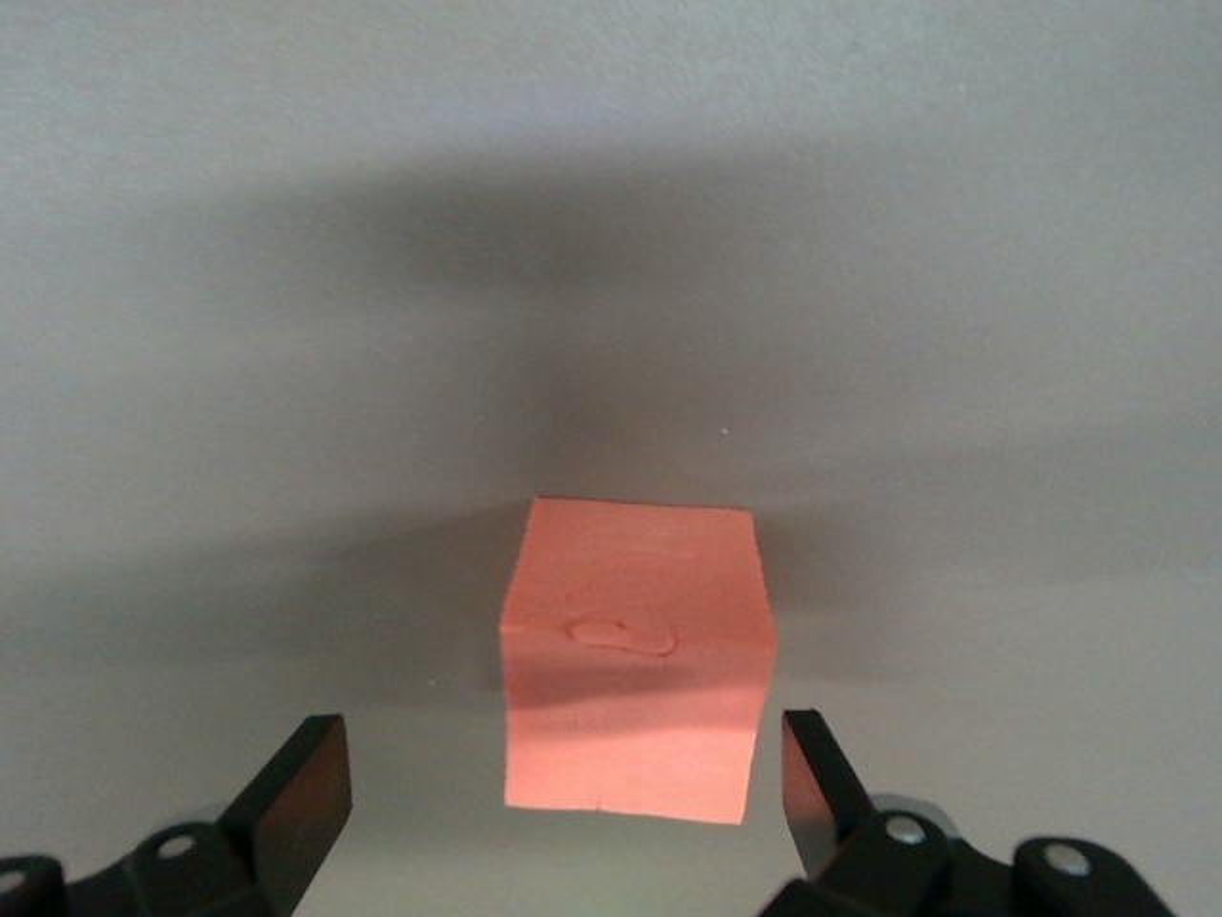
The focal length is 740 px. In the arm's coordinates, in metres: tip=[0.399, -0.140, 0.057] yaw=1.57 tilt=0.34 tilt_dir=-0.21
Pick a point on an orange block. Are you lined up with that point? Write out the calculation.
Orange block: pixel (631, 660)
Where the gripper would land: (571, 701)
Offset right in the image ≈ 0.014 m
Offset up in the image ≈ 0.013 m
Image right, in the arm's axes = (cos(yaw), sin(yaw)) = (cos(1.57), sin(1.57)) = (0.001, 1.000)
Image up, in the arm's axes = (-sin(yaw), cos(yaw)) = (-1.000, 0.001)
Move = offset right × image right + offset up × image up = 0.014 × (0.001, 1.000) + 0.013 × (-1.000, 0.001) = (-0.013, 0.014) m
Target = tip + move = (0.399, -0.140) + (-0.013, 0.014) = (0.386, -0.126) m
Distance to move = √((-0.013)² + 0.014²) = 0.019 m
Lined up (within 0.02 m)? 0.019 < 0.02, so yes
